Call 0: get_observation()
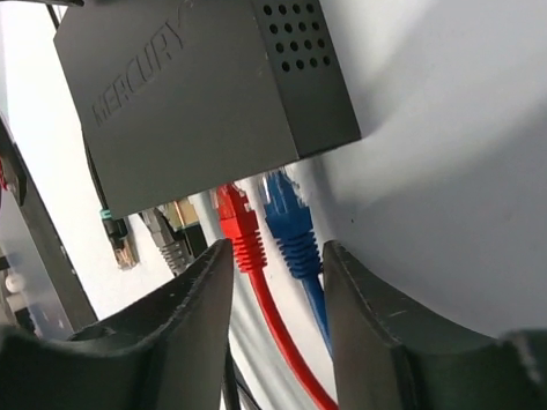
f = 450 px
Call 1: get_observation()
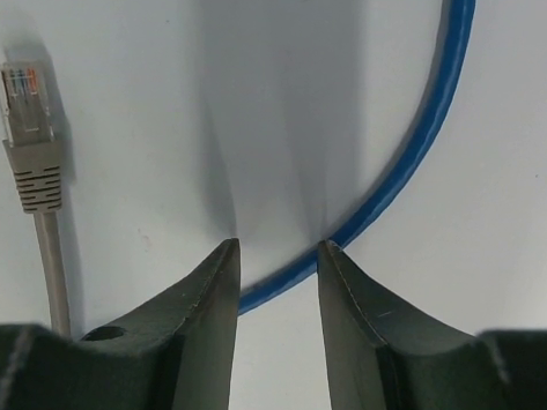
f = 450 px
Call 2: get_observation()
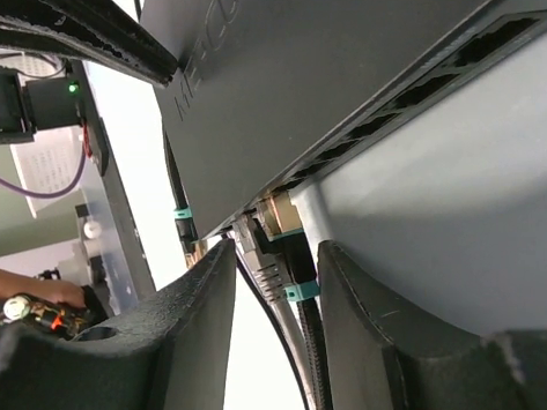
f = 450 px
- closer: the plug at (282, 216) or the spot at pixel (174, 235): the plug at (282, 216)
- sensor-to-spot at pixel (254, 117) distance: 12.3 cm
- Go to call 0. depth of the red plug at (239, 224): 16.7 cm
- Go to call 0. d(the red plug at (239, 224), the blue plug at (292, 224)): 3.0 cm
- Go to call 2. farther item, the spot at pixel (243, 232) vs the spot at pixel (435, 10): the spot at pixel (243, 232)
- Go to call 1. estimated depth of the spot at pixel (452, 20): 11.5 cm
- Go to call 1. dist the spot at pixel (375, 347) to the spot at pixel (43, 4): 11.4 cm
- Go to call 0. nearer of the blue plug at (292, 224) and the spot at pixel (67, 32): the blue plug at (292, 224)
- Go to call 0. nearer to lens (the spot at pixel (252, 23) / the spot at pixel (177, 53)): the spot at pixel (252, 23)
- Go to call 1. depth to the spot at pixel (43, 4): 11.4 cm
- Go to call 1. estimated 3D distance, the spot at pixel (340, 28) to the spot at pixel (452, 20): 2.9 cm
